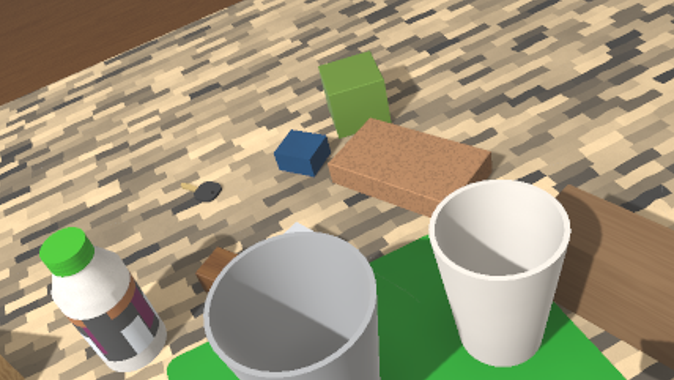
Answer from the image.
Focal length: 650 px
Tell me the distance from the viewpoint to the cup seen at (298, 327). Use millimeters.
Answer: 403mm
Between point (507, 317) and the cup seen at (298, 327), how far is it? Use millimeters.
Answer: 127mm
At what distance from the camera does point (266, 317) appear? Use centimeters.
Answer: 38.6cm
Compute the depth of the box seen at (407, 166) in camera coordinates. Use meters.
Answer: 0.514m
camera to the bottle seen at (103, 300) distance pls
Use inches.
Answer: 15.8in
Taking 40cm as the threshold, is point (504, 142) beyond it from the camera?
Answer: yes
